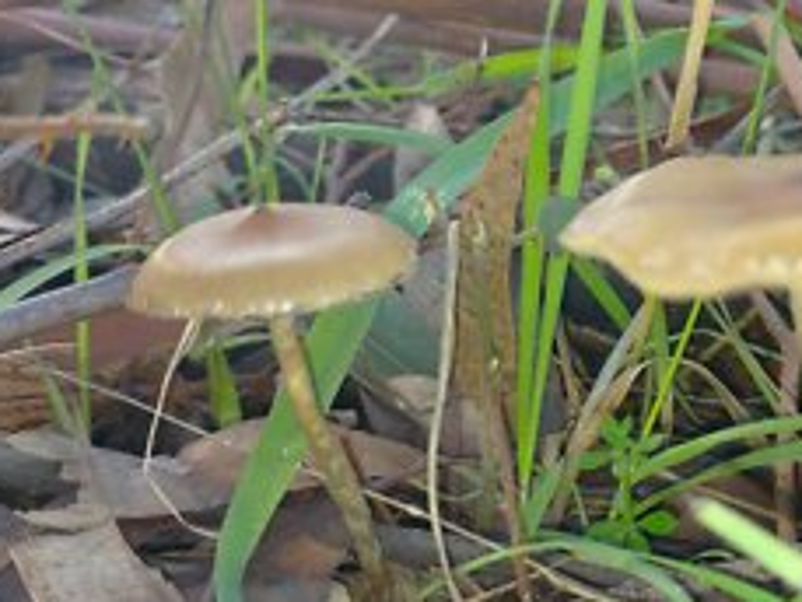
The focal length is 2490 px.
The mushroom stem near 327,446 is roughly 3 millimetres across.
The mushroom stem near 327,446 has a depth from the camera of 251 millimetres.
